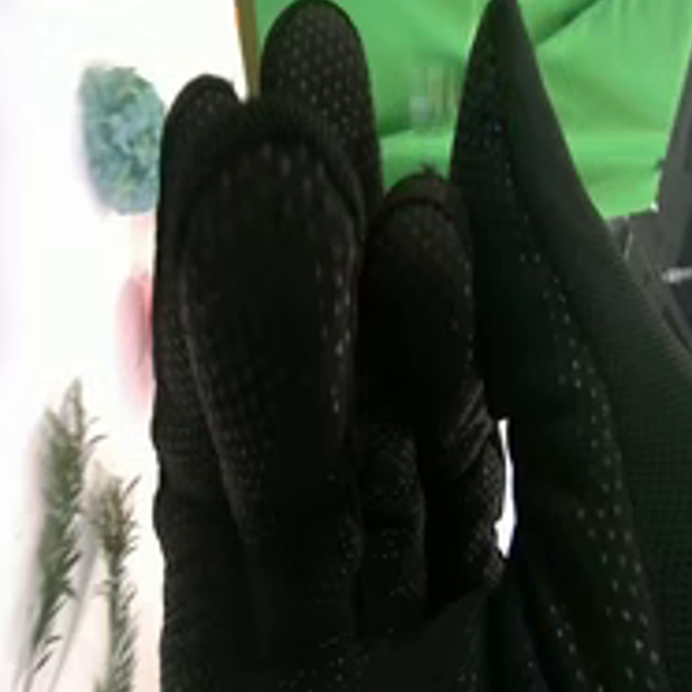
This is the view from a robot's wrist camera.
Estimate the distance between the camera and the teal flower at (120, 135).
Options: 0.044 m | 0.020 m | 0.097 m | 0.211 m
0.211 m

Is pixel (72, 187) more than 0.3 m from where the picture was taken?
Options: Yes | No
No

Please determine how far apart pixel (65, 608) and the teal flower at (120, 135) are.
Options: 0.088 m | 0.132 m
0.132 m

Estimate, in the real 3D scene, the distance from pixel (5, 303) to pixel (102, 83).
Options: 0.129 m | 0.079 m | 0.211 m | 0.048 m
0.079 m

How far does pixel (102, 83) lie from the point of view of this shot?
Options: 0.962 m | 0.212 m | 0.452 m
0.212 m

How far apart are pixel (20, 604) and pixel (72, 187) in real space, point to point?
Options: 0.457 m | 0.110 m | 0.224 m | 0.934 m
0.110 m

Estimate depth: pixel (27, 258).
Options: 0.824 m | 0.180 m | 0.496 m | 0.299 m
0.180 m

How far is pixel (5, 303) from where the picture was taken?
Options: 0.169 m | 0.098 m
0.169 m

